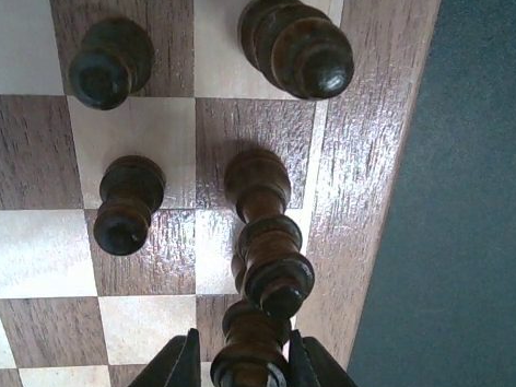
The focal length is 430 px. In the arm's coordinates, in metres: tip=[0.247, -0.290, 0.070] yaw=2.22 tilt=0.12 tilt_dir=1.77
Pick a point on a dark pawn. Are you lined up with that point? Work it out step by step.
Dark pawn: pixel (291, 42)
Going straight down, the gripper lands at: (246, 358)
Gap right in the image ≈ 0.007 m
Gap up in the image ≈ 0.067 m
Image right, in the arm's axes = (cos(yaw), sin(yaw)) = (cos(2.22), sin(2.22)) = (-0.605, 0.797)
Image up, in the arm's axes = (-sin(yaw), cos(yaw)) = (-0.797, -0.605)
Move = gap right · image right + gap up · image up = 0.007 · (-0.605, 0.797) + 0.067 · (-0.797, -0.605) = (-0.058, -0.035) m
New position = tip + move = (0.247, -0.290) + (-0.058, -0.035) = (0.189, -0.325) m
Length of the move = √((-0.058)² + (-0.035)²) = 0.068 m
Lined up (within 0.02 m)? 0.068 ≥ 0.02, so no
